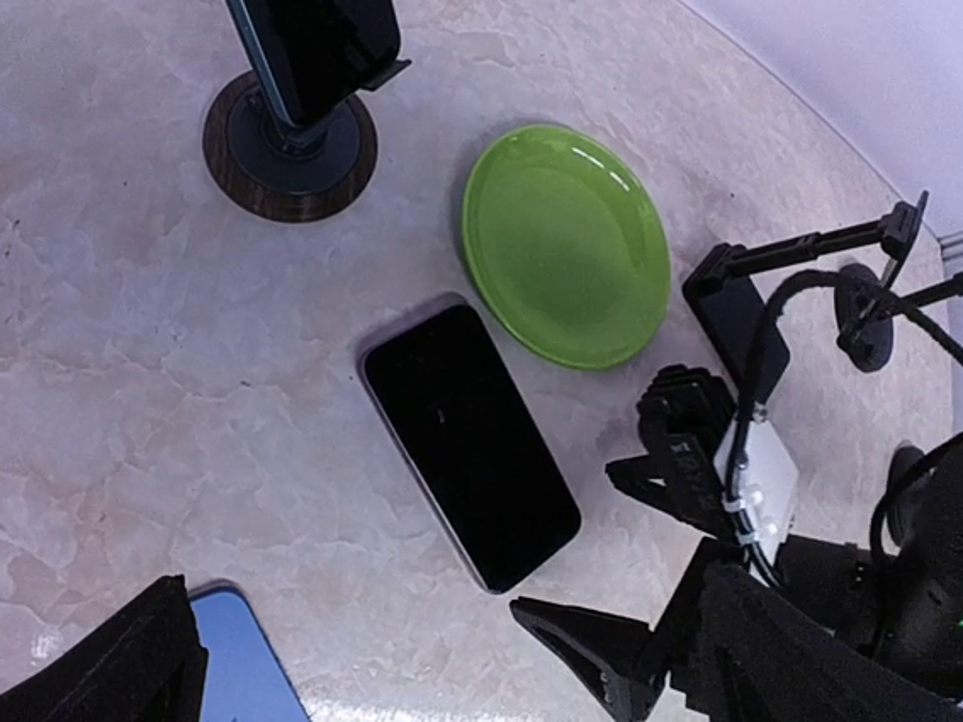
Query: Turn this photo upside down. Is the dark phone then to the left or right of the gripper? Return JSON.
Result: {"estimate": "right"}
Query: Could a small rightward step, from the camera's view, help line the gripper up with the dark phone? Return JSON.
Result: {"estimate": "no"}
